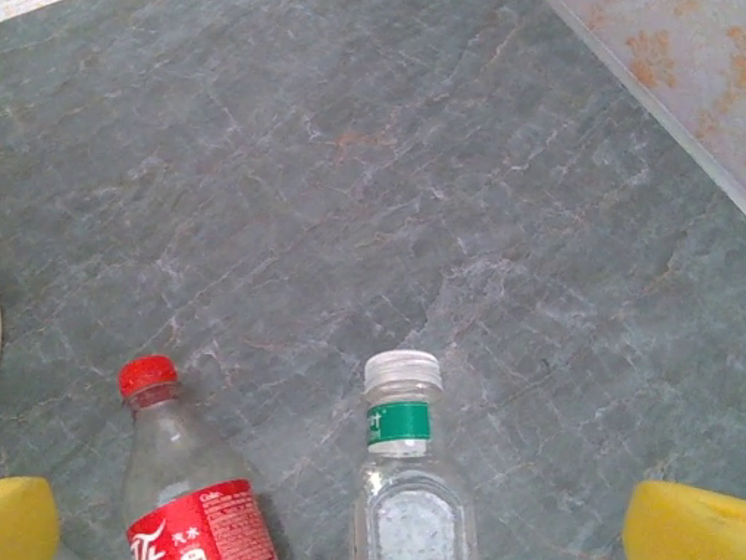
From the end effector fingertips to the red-labelled bottle near x=198, y=532 it is 183 mm.
